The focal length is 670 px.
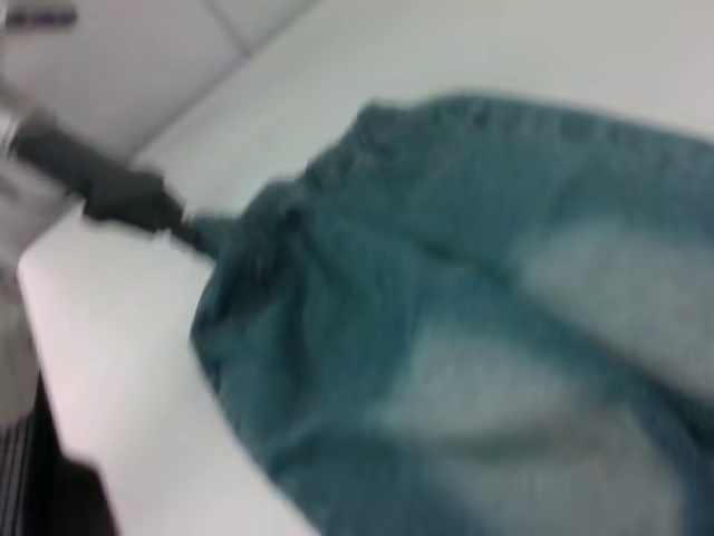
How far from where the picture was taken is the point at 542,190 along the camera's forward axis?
45.3 centimetres

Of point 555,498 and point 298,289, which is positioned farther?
point 298,289

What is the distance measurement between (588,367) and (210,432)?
10.40 inches

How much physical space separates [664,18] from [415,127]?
0.20 metres

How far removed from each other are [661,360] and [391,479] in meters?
0.15

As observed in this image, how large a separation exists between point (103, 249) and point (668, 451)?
0.63 meters

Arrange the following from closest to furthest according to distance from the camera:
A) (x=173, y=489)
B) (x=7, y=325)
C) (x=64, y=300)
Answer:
(x=173, y=489), (x=64, y=300), (x=7, y=325)

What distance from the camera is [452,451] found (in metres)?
0.36

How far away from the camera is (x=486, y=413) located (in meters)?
0.36

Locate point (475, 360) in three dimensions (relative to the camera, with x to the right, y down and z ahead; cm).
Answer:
(6.4, 5.1, 38.5)

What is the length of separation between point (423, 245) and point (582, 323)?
0.468 ft

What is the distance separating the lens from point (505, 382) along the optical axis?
0.36m

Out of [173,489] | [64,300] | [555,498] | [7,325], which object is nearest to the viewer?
[555,498]

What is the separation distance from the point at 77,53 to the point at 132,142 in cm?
12.7

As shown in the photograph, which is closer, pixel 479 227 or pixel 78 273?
pixel 479 227

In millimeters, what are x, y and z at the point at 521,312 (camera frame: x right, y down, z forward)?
(90, 24, 385)

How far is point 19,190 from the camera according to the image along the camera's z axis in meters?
0.83

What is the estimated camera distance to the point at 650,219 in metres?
0.39

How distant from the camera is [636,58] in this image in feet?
1.60

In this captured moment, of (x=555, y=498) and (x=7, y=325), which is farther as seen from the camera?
(x=7, y=325)

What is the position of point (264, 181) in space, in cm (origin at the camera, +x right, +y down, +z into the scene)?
(-9.8, -8.8, 66.9)

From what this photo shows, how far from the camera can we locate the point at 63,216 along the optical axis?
877mm

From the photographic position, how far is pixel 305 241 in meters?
0.55
